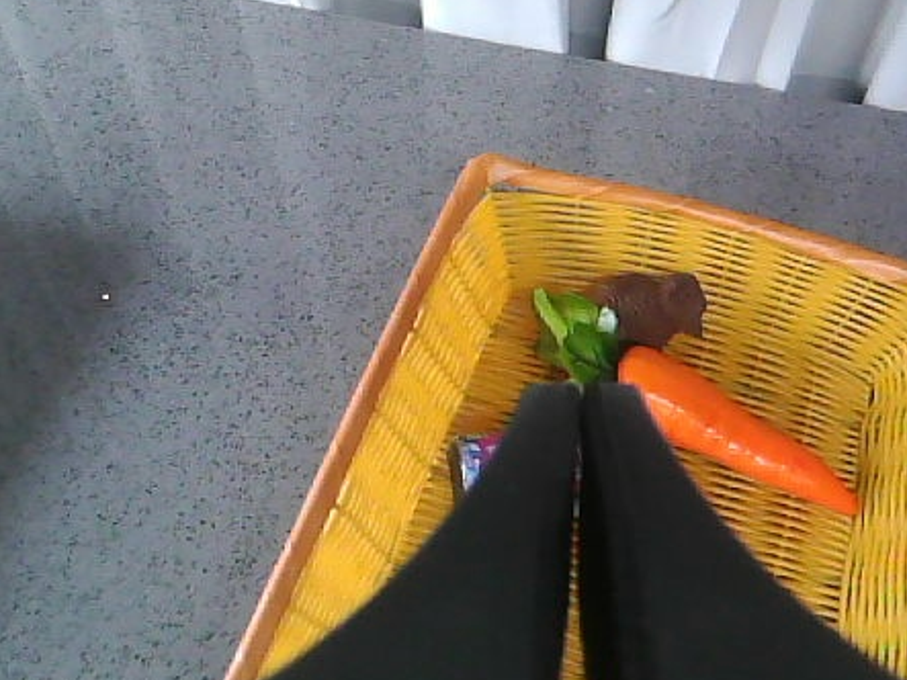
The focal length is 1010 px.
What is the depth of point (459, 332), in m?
0.522
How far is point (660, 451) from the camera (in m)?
0.093
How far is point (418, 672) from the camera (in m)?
0.061
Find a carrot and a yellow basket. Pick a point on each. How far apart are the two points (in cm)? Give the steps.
Carrot: pixel (701, 420), depth ≈ 49.7 cm
Yellow basket: pixel (846, 343), depth ≈ 55.6 cm
Offset in the image plane ≈ 9.2 cm
Depth offset = 55.6 - 49.7 = 5.9 cm
Total distance = √(offset in the image plane² + depth offset²) = √(9.2² + 5.9²) = 10.9 cm
